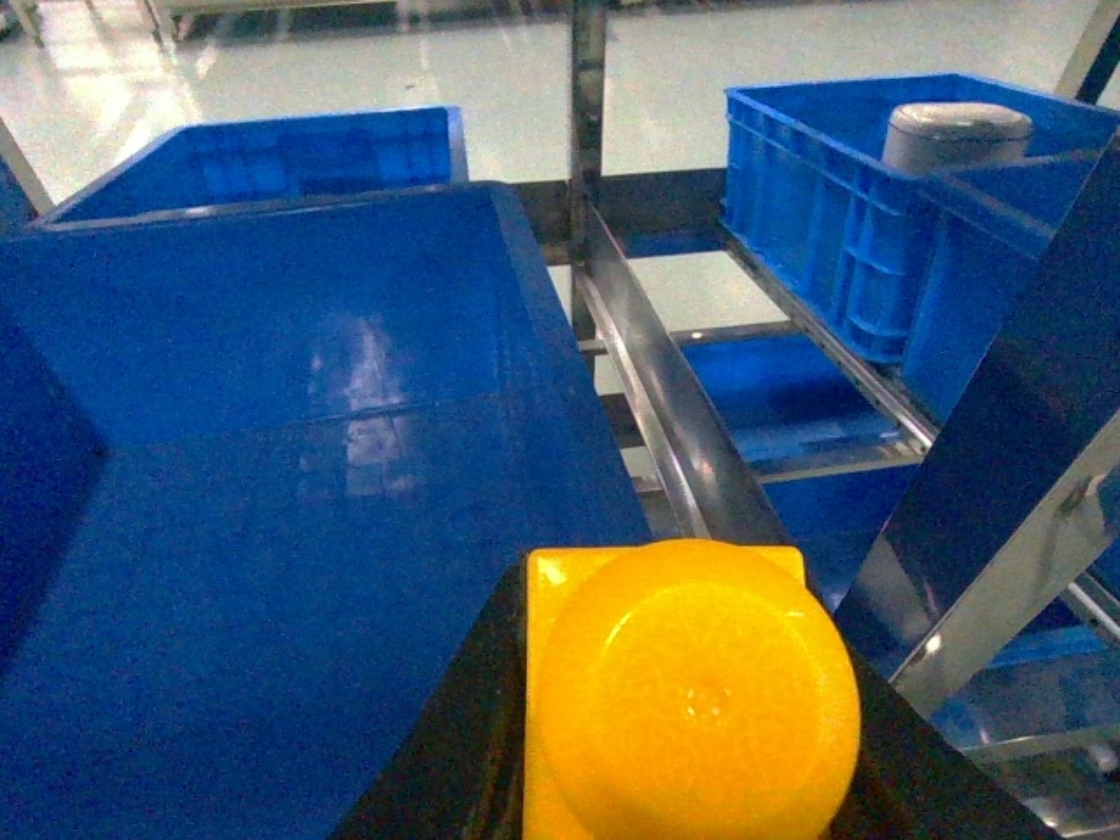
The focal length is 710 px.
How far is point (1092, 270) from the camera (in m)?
0.158
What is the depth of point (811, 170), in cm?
67.7
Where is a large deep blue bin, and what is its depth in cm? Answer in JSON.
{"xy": [261, 438], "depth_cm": 52.3}
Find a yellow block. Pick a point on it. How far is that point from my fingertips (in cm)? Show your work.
Where the fingertips would meet: at (634, 594), depth ≈ 10.0 cm
Yellow block: at (690, 702), depth ≈ 6.2 cm
Ahead = object depth - fingertip depth = 6.2 - 10.0 = -3.8 cm
Right of the fingertips ≈ 0.2 cm
Down from the fingertips ≈ 0.1 cm
Distance = sqrt(ahead^2 + right^2 + down^2) = sqrt((-3.8)^2 + 0.2^2 + 0.1^2) = 3.8 cm
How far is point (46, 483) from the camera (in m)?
0.450
